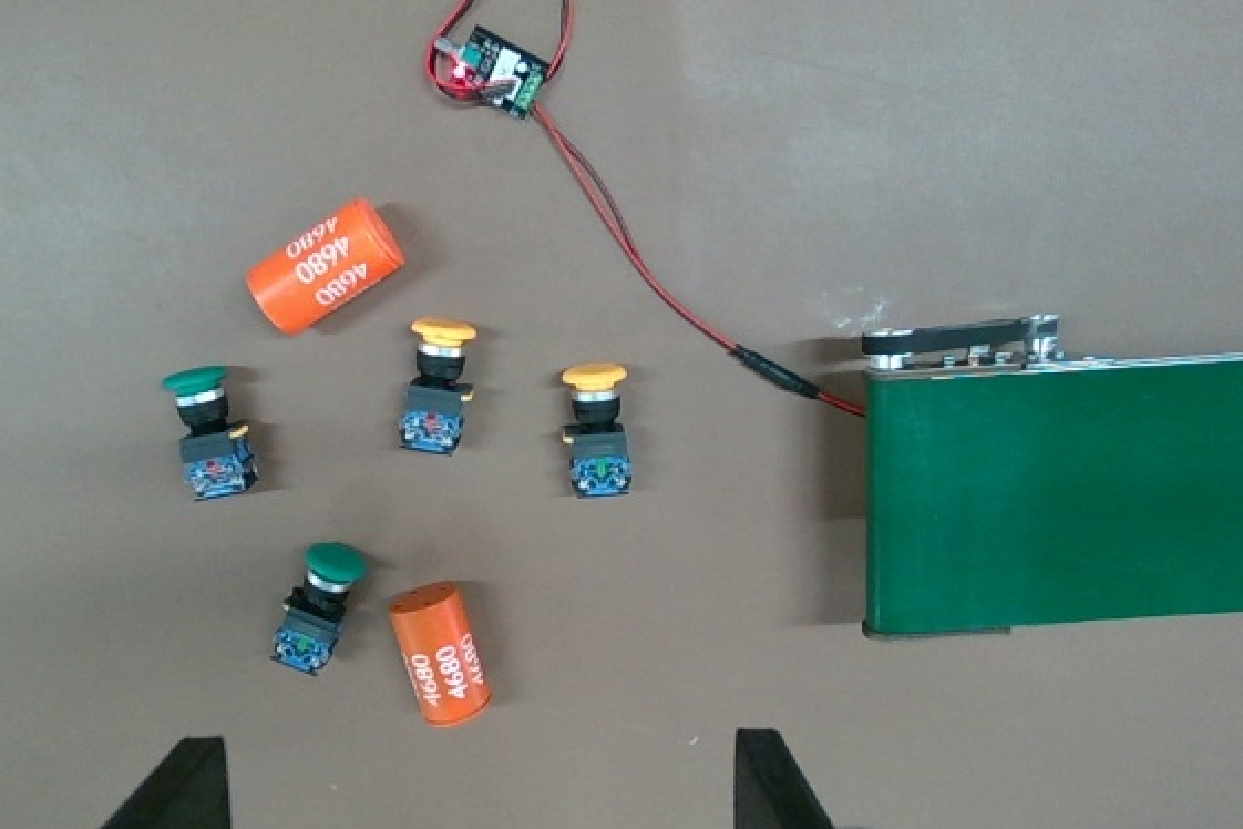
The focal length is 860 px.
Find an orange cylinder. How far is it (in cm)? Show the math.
Pixel: (344, 253)
Edge pixels: (262, 307), (386, 228)
Size in the image = sqrt((386 - 262)**2 + (307 - 228)**2) = 147 px
True size ~ 8.4 cm
Depth = focal length * true size / size in the image = 860 * 8.4 / 147 = 49.1 cm
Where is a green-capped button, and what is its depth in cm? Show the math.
Pixel: (340, 564)
Edge pixels: (306, 564), (364, 564)
Size in the image = 364 - 306 = 58 px
True size ~ 3.6 cm
Depth = focal length * true size / size in the image = 860 * 3.6 / 58 = 53.4 cm
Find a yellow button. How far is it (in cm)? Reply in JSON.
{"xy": [590, 375], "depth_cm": 51.1}
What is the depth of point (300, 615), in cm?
54.0
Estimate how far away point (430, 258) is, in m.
0.529
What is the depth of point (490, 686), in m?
0.581
